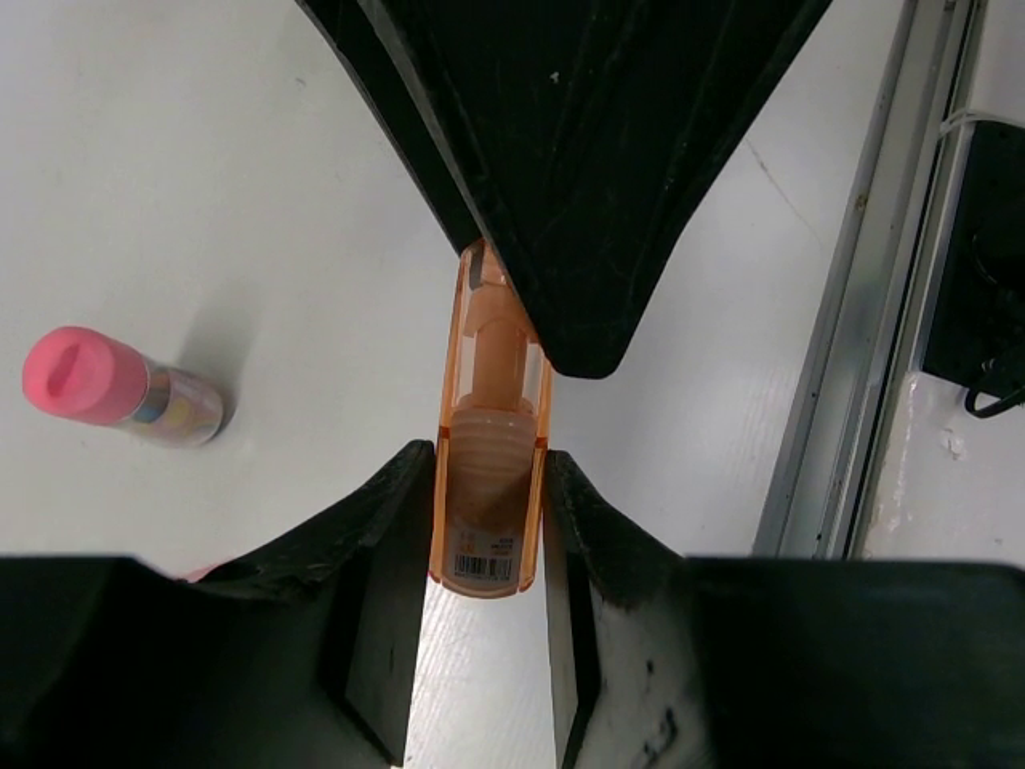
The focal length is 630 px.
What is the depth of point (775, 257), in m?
0.434
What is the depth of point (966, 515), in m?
0.395
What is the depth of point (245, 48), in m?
0.456
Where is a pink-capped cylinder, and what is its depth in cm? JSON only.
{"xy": [84, 377], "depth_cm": 27.7}
